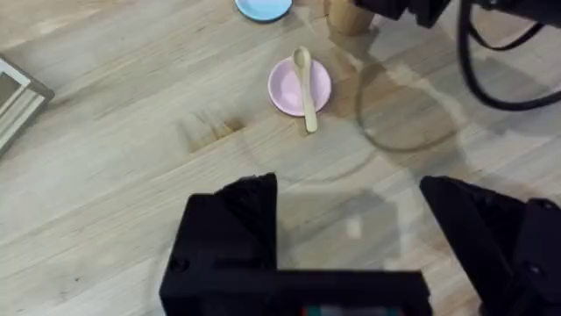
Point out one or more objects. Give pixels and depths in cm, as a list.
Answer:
- pink plate (285, 91): 40.6 cm
- wooden spoon (304, 87): 39.4 cm

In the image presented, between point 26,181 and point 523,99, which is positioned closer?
point 26,181

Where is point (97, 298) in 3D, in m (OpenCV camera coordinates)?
(-0.205, 0.156, 0.362)

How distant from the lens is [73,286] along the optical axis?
36.4 cm

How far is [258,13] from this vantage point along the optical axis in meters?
0.421

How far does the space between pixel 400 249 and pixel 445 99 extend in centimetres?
20.2

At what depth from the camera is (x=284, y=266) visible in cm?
37.6

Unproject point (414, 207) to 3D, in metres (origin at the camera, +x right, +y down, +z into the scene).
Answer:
(0.166, 0.057, 0.390)

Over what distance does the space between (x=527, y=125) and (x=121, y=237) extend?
0.524 metres

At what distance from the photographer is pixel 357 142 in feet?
1.319

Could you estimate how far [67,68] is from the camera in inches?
16.10

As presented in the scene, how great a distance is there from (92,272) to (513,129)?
1.787 ft

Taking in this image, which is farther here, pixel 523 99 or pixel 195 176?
pixel 523 99

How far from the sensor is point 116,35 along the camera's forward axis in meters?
0.418

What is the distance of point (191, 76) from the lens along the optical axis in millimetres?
411

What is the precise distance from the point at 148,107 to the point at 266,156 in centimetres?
16.2

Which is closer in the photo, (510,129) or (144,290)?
(144,290)

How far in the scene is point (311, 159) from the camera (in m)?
0.397
